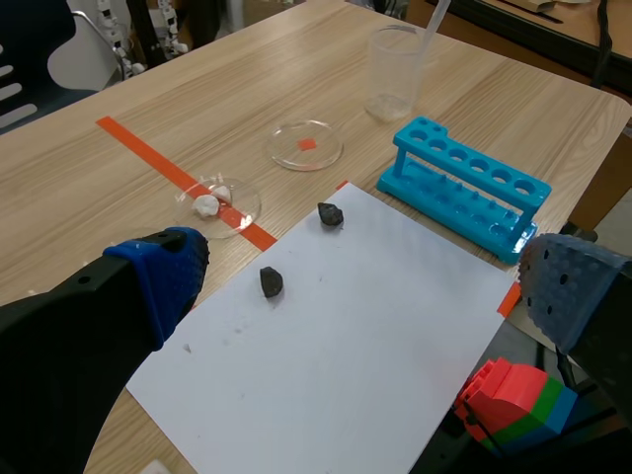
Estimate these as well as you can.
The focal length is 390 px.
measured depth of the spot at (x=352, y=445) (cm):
27.3
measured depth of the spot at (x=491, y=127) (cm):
51.4
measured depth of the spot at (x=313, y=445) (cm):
27.2
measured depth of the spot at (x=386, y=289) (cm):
35.4
